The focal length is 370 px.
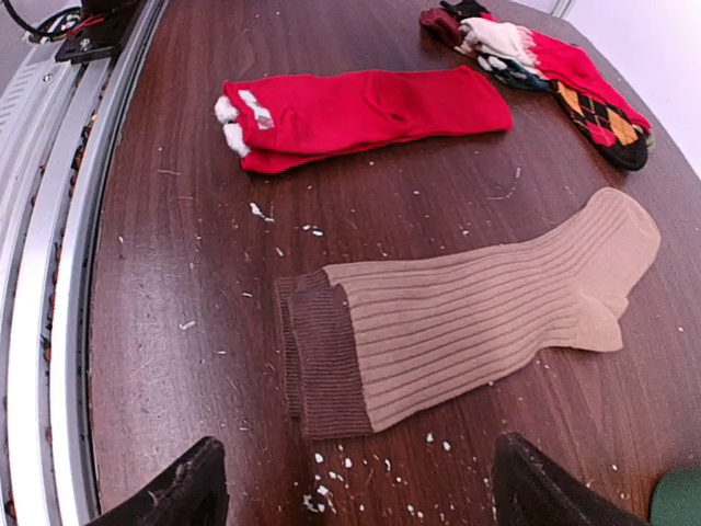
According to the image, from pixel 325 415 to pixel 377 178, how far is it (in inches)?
5.69

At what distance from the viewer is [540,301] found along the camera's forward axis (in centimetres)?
20.8

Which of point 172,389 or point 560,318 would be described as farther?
point 560,318

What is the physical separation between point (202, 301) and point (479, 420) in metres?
0.15

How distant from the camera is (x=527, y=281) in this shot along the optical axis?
0.21 metres

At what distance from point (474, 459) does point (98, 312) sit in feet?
0.66

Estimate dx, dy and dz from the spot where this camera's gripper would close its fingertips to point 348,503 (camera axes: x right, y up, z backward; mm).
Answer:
(-4, -52, -48)

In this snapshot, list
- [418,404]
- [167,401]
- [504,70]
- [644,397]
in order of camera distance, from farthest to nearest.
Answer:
[504,70] > [644,397] > [418,404] > [167,401]

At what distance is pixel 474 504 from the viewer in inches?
5.80

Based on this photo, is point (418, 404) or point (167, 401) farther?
point (418, 404)

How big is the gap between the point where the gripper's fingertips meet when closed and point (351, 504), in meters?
0.07

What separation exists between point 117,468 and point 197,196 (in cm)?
15.0

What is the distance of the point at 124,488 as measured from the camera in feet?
0.40

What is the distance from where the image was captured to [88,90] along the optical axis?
0.744 ft

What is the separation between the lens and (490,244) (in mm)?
225

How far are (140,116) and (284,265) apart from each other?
0.16 m

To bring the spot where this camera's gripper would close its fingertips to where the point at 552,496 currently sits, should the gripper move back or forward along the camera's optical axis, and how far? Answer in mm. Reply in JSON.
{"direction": "back", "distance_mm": 35}

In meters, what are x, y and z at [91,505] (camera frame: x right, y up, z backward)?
(-0.118, -0.110, -0.112)

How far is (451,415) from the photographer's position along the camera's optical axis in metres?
0.17

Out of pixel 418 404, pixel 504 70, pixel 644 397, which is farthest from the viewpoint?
pixel 504 70

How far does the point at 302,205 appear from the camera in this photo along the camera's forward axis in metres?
0.21

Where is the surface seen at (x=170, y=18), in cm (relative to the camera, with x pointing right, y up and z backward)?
(-19.1, 25.0, -29.5)

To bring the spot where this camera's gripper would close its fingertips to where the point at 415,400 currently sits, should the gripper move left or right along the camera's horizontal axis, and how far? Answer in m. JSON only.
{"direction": "right", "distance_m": 0.027}

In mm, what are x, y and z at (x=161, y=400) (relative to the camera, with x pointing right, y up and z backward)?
(-87, -63, -145)

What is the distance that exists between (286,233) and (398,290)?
6.7cm

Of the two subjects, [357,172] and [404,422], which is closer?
[404,422]

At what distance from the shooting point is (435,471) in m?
0.15
